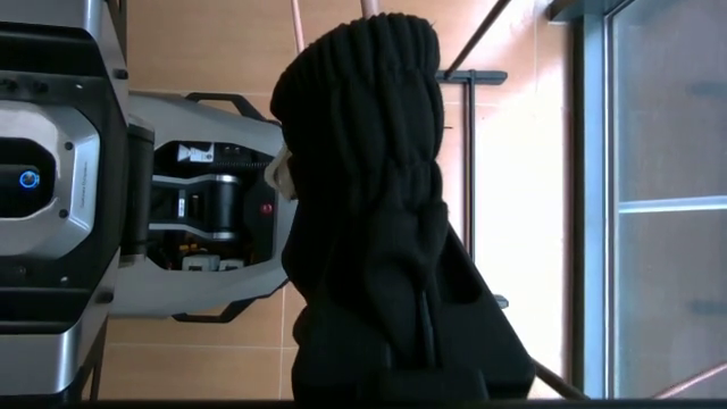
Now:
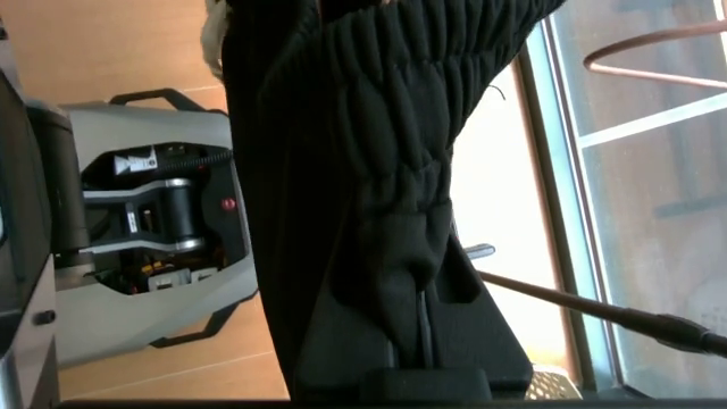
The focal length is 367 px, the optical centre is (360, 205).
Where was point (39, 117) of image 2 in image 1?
[133, 132]
